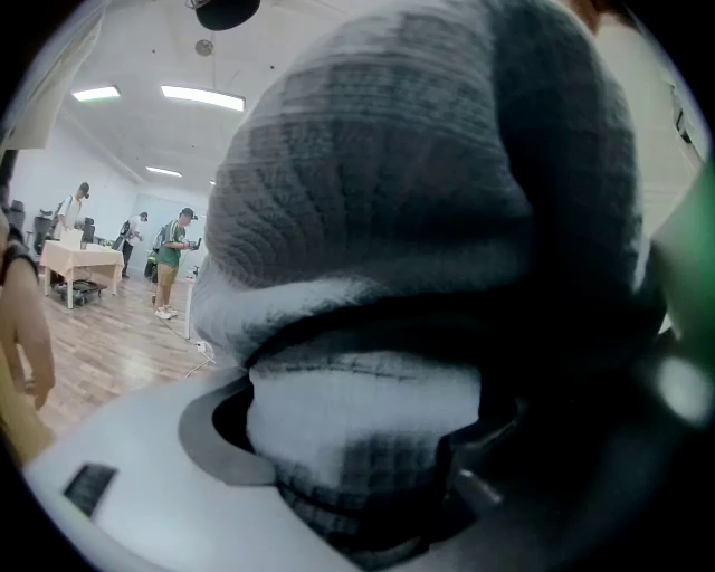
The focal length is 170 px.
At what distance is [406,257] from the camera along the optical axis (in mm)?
77

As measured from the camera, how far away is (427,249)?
0.075 metres

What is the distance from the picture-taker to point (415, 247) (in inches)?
2.94
